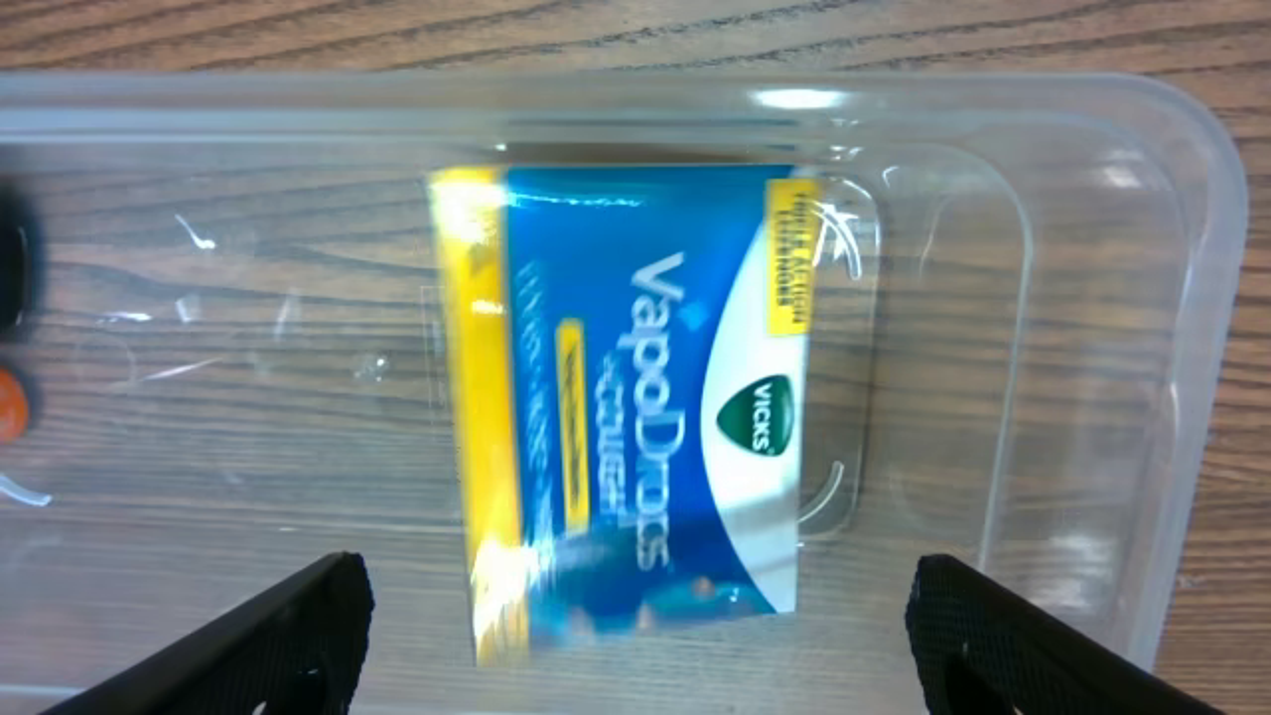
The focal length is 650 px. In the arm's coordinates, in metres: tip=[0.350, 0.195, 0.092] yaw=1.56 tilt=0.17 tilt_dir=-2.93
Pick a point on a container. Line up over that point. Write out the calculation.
Container: pixel (227, 354)
Where the gripper would land: (640, 437)
Error right in the picture ~ -0.129 m
Error up in the picture ~ 0.007 m
Picture right, in the arm's axes = (cos(yaw), sin(yaw)) = (cos(1.56), sin(1.56)) = (0.011, 1.000)
Picture up, in the arm's axes = (-sin(yaw), cos(yaw)) = (-1.000, 0.011)
Move = error right * picture right + error up * picture up = -0.129 * (0.011, 1.000) + 0.007 * (-1.000, 0.011) = (-0.008, -0.129) m
New position = tip + move = (0.350, 0.195) + (-0.008, -0.129) = (0.342, 0.066) m
Distance to move = sqrt((-0.008)**2 + (-0.129)**2) = 0.129 m
Lined up before moving (within 0.02 m)? 0.129 >= 0.02, so no
